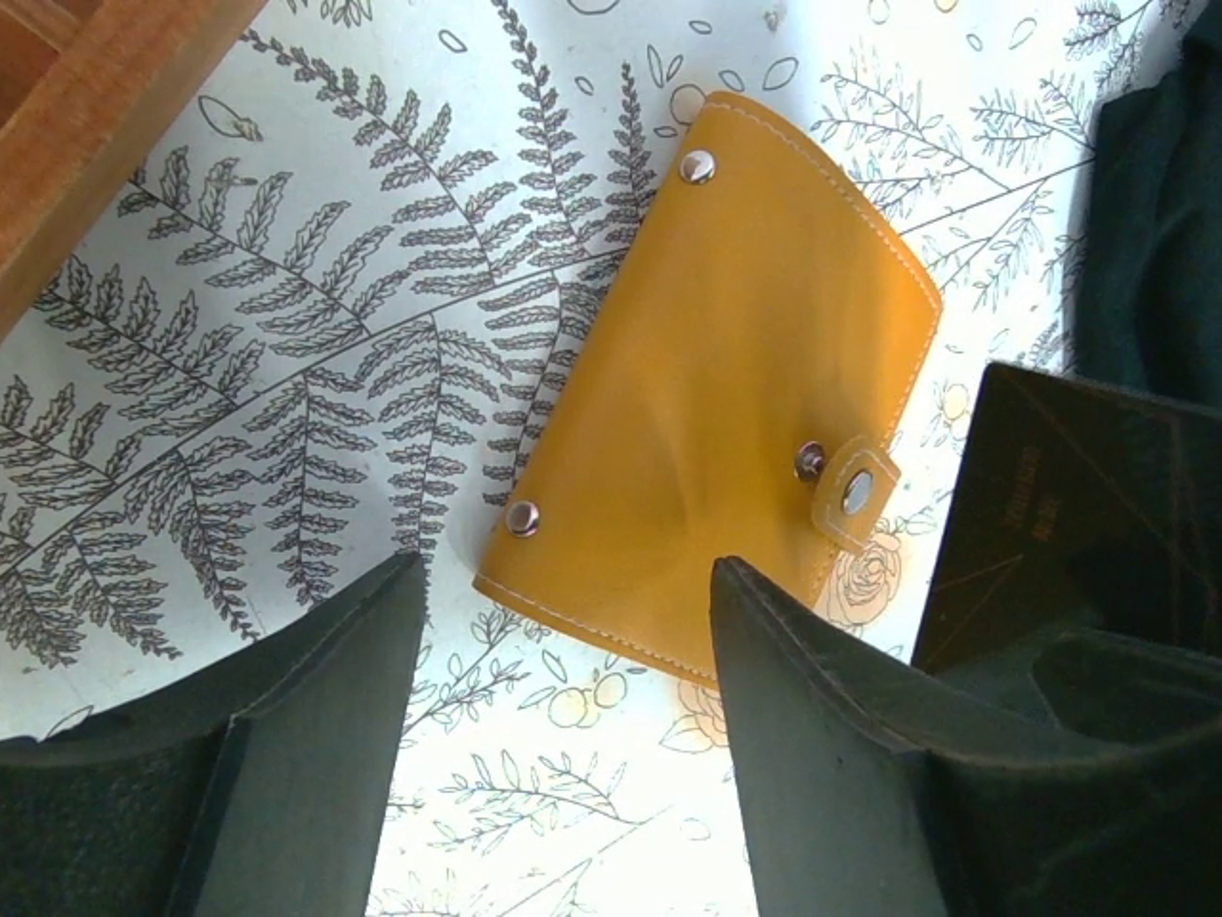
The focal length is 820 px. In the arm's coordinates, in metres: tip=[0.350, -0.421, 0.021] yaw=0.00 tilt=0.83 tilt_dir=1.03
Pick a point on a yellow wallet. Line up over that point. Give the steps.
Yellow wallet: at (713, 453)
Where the gripper would land: (566, 570)
Offset right in the picture ≈ 0.032 m
Offset up in the picture ≈ 0.019 m
Picture right, in the arm's axes = (cos(yaw), sin(yaw)) = (cos(0.00), sin(0.00)) = (1.000, 0.000)
Picture up, in the arm's axes = (-sin(yaw), cos(yaw)) = (0.000, 1.000)
Move = offset right × picture right + offset up × picture up = 0.032 × (1.000, 0.000) + 0.019 × (0.000, 1.000) = (0.032, 0.019) m
Target = tip + move = (0.350, -0.421) + (0.032, 0.019) = (0.382, -0.402) m
Length of the move = √(0.032² + 0.019²) = 0.037 m
Lined up before moving (within 0.02 m)? 0.037 ≥ 0.02, so no
